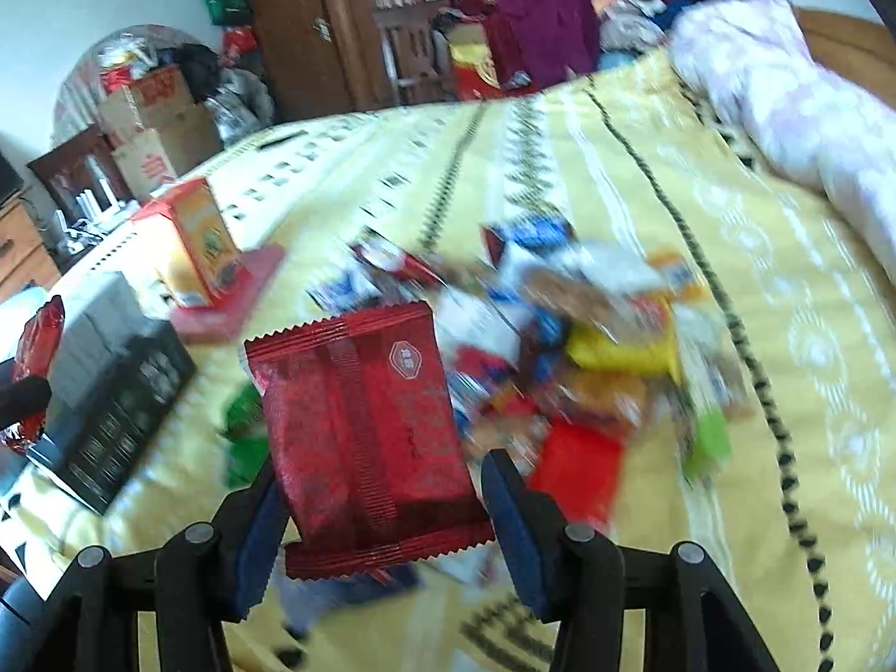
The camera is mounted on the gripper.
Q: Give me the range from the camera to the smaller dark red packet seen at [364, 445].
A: 10.1 centimeters
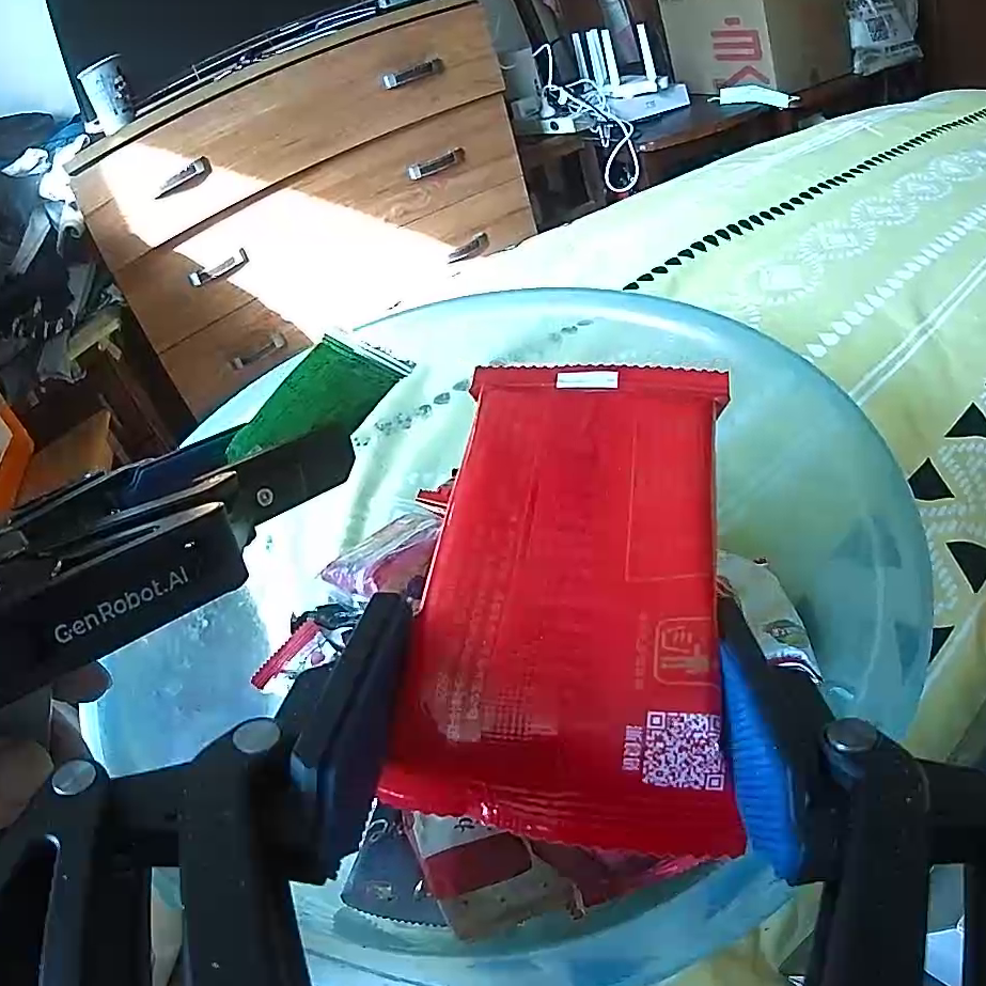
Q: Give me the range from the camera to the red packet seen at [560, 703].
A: 10.2 centimeters
